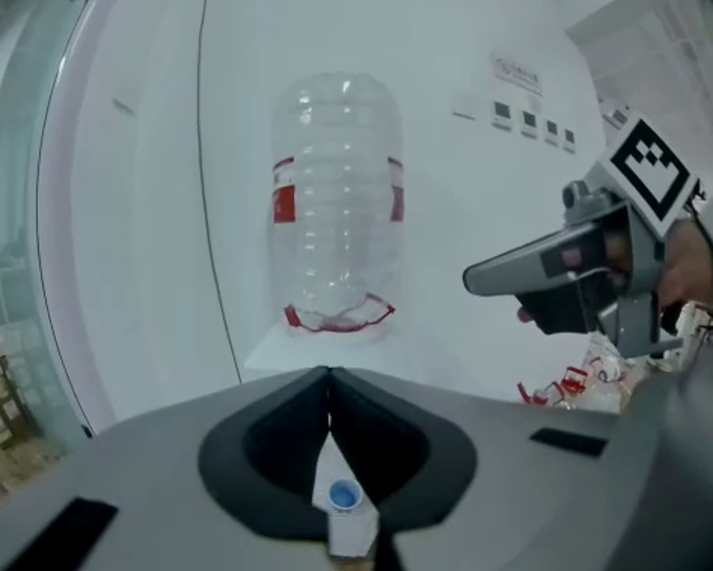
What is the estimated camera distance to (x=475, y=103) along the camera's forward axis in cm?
56.0

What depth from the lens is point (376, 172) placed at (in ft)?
1.024

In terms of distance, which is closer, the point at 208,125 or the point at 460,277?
the point at 208,125

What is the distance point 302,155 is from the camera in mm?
295

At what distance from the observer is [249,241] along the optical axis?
532mm

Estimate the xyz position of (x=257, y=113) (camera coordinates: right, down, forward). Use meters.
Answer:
(-0.246, -0.445, 0.450)

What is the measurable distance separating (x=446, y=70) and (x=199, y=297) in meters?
1.017

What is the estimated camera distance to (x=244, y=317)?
1.901 ft

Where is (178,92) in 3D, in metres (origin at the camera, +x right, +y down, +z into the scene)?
(-0.477, -0.532, 0.374)

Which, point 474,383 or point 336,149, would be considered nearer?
point 336,149

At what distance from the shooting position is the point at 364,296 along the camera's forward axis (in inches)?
16.77

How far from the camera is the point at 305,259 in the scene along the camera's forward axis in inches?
14.00

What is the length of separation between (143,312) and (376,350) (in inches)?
26.75

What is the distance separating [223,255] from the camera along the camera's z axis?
52.6 centimetres

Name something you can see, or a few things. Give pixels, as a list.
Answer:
- blue tap [344,494]

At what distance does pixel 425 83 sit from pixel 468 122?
0.175m

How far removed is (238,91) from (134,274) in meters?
0.608
